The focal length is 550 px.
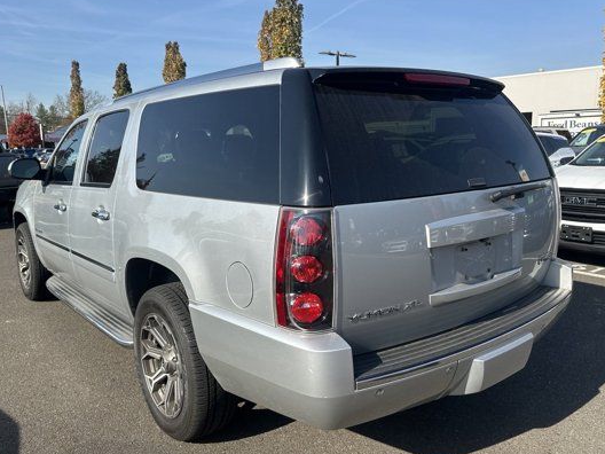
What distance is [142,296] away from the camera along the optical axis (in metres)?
3.24

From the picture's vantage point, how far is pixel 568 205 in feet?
22.0

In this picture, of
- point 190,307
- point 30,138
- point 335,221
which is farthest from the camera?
point 30,138

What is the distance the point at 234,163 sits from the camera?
262cm

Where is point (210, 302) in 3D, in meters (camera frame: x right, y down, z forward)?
(-0.43, 0.35, 2.59)

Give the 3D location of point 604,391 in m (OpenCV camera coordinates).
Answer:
(1.91, 1.04, 3.55)

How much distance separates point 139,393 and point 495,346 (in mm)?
2255

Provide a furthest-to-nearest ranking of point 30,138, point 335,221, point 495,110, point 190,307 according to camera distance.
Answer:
point 30,138, point 495,110, point 190,307, point 335,221

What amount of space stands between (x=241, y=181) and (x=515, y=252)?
1.51 metres

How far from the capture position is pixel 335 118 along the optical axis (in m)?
2.41

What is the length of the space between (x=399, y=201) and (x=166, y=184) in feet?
4.36

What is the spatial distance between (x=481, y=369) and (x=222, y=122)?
5.63ft

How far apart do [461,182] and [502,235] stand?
39 centimetres

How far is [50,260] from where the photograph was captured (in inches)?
191

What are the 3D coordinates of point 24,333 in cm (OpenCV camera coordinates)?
(-241, 92, 478)

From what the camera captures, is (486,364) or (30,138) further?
(30,138)

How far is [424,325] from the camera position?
8.46 feet

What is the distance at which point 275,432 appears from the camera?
3.11m

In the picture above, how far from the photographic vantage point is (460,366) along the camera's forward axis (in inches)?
98.8

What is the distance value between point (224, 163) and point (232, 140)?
0.12 metres

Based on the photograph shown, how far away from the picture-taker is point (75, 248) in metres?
4.16

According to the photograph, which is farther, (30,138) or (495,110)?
(30,138)

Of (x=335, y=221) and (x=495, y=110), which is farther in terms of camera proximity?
(x=495, y=110)
